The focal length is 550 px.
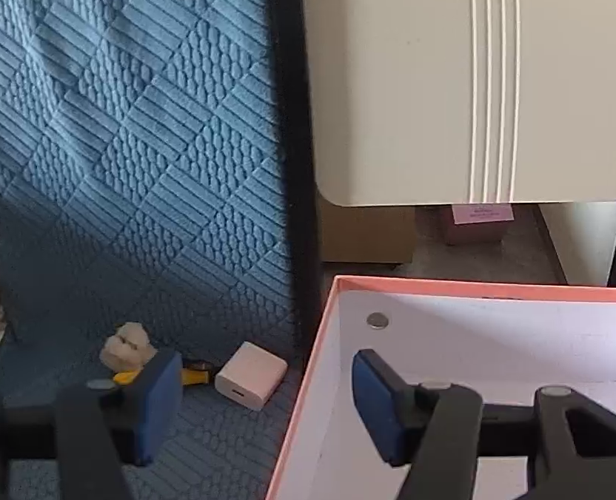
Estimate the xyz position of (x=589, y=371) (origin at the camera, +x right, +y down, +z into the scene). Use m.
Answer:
(0.287, 0.124, 0.496)

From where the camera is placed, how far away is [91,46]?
445 millimetres

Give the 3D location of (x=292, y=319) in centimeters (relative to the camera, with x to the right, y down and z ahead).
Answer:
(-1.5, 6.9, 54.5)

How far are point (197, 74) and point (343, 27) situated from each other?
0.130 meters

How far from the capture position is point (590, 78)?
0.405 metres

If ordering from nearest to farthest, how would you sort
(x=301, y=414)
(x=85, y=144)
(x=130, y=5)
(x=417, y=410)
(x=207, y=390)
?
(x=417, y=410)
(x=301, y=414)
(x=130, y=5)
(x=85, y=144)
(x=207, y=390)

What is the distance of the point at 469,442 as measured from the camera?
0.077 m

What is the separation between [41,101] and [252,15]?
231 mm

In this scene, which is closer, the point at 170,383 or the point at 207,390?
the point at 170,383

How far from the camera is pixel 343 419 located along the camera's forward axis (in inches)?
19.76

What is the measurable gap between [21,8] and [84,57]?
0.083 meters

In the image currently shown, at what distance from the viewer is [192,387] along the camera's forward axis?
1.795 ft

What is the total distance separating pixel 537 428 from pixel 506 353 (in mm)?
454

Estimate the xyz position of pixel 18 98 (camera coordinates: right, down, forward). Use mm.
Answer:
(-286, -150, 476)

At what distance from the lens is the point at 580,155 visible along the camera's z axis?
1.437 feet

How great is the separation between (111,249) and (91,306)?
0.282 feet

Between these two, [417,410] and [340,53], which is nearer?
[417,410]

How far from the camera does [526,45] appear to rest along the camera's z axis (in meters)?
0.398

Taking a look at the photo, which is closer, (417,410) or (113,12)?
(417,410)

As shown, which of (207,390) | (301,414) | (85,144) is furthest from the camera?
(207,390)

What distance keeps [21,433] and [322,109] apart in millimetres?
389

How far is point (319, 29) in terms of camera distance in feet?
1.330

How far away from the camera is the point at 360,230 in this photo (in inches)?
49.05
